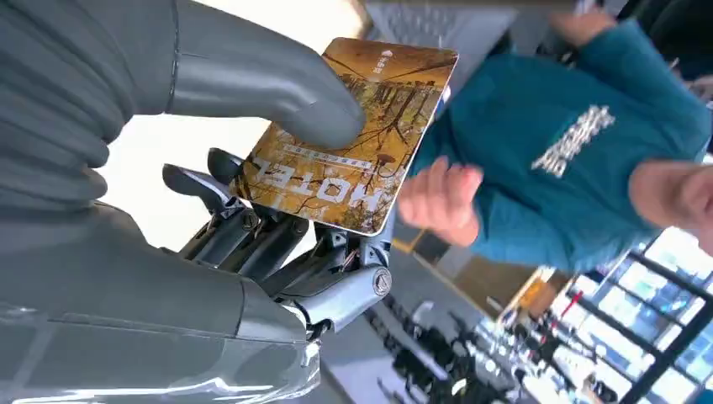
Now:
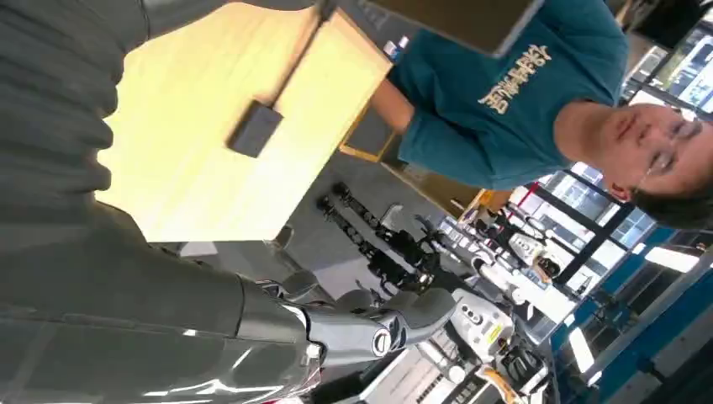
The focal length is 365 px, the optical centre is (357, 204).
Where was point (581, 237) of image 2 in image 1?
[636, 364]
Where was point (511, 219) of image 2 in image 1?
[554, 330]
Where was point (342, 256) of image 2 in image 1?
[365, 354]
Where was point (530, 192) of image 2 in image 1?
[572, 303]
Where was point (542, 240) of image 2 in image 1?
[592, 358]
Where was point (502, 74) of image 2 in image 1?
[553, 144]
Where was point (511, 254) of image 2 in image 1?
[557, 371]
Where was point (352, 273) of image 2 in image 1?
[375, 372]
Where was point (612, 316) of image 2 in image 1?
out of view
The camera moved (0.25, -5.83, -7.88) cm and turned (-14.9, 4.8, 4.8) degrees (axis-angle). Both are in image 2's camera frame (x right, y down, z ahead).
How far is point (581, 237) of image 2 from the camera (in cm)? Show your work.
Same point in image 1: (636, 364)
Lens distortion: small
With the camera's turn undone = (636, 364) rotated by (14.9, -4.8, -4.8) degrees = (582, 235)
Shift in y = 235 - 237 = -2 px, too small to triangulate
Depth ~ 539.8 cm
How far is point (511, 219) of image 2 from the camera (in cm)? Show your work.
Same point in image 1: (554, 330)
Lens distortion: small
With the camera's turn undone = (554, 330) rotated by (14.9, -4.8, -4.8) degrees = (513, 214)
Shift in y = 214 - 219 = -5 px, too small to triangulate
Depth ~ 436.1 cm
